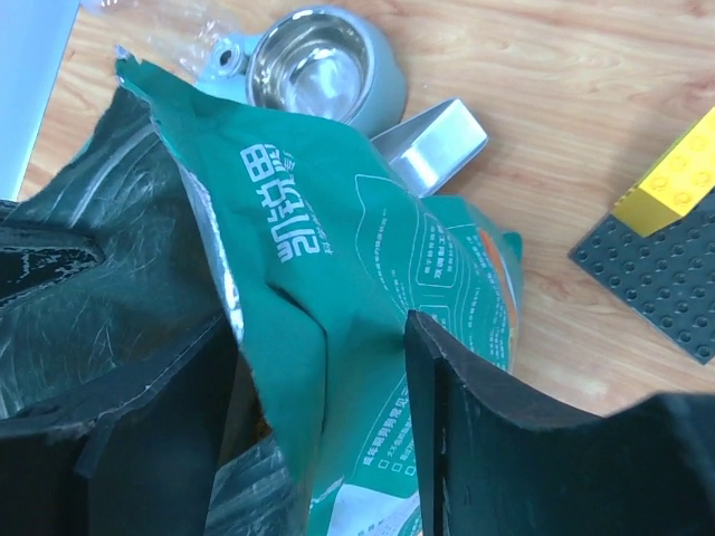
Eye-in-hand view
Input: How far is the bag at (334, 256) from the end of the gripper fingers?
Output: 3.0 cm.
